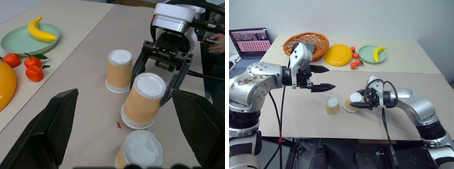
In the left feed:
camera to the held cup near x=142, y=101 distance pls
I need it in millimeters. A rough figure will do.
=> Approximately 215 mm.
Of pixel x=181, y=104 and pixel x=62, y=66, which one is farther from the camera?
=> Pixel x=62, y=66.
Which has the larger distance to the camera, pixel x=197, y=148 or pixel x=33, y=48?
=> Pixel x=33, y=48.
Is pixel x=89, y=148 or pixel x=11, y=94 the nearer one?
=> Pixel x=89, y=148.
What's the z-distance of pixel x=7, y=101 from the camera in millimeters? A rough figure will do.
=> Approximately 316 mm.
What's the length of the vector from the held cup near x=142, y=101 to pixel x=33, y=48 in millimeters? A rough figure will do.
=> Approximately 425 mm.
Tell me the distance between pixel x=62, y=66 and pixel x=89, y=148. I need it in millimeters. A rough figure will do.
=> Approximately 252 mm.
